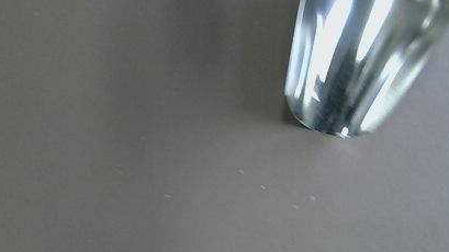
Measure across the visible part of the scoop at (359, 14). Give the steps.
Physical size ≈ 9.3 cm
Endpoints: (300, 2), (442, 32)
Size in pixels = √((442 - 300)² + (32 - 2)²) = 145 px
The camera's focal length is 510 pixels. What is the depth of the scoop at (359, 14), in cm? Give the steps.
Depth = focal length · physical size / size in pixels = 510 · 9.3 / 145 = 32.7 cm
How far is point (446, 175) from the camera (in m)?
0.36
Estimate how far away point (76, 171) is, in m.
0.35
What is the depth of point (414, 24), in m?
0.33
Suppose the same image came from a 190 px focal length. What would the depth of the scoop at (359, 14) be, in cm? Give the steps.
Depth = focal length · physical size / size in pixels = 190 · 9.3 / 145 = 12.2 cm
